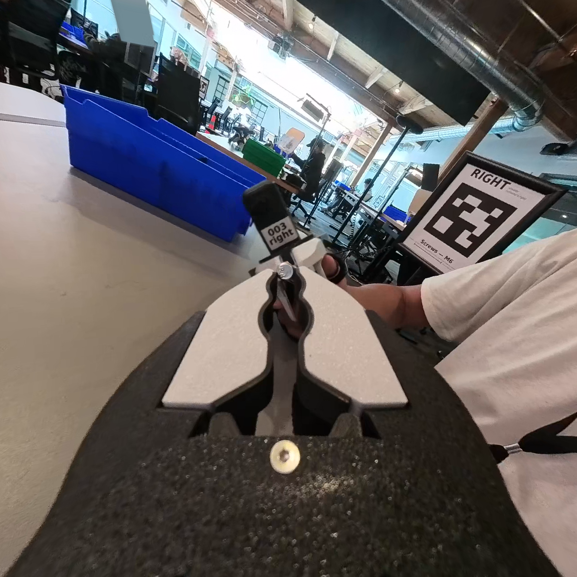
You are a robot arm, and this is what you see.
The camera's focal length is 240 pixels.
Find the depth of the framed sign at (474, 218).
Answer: roughly 65.4 cm
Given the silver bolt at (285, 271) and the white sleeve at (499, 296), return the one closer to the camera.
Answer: the silver bolt
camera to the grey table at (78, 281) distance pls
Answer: roughly 21.6 cm
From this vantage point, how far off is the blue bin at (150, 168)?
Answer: roughly 36.8 cm
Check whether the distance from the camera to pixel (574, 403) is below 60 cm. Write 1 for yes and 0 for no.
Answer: 1
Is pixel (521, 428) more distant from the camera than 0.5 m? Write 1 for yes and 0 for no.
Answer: 0
